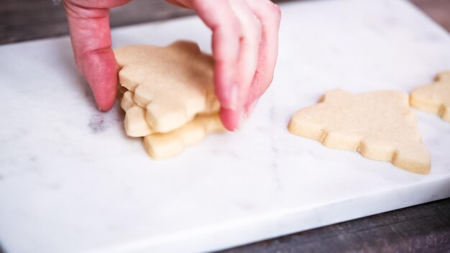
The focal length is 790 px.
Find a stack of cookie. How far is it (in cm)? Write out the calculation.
Location: (167, 96)
Edges: (150, 46), (182, 151)
Span in the image = sqrt((182 - 150)^2 + (151 - 46)^2) = 110 px
Real span: about 6.1 cm
Depth = focal length * real span / span in the image = 790 * 6.1 / 110 = 43.8 cm
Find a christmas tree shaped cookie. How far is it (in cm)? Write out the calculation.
Location: (366, 127)
Edges: (297, 111), (428, 152)
Span in the image = sqrt((428 - 297)^2 + (152 - 111)^2) = 137 px
Real span: about 7.8 cm
Depth = focal length * real span / span in the image = 790 * 7.8 / 137 = 45.0 cm
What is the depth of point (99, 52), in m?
0.448
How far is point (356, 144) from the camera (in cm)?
43.6
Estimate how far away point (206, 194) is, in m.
0.408
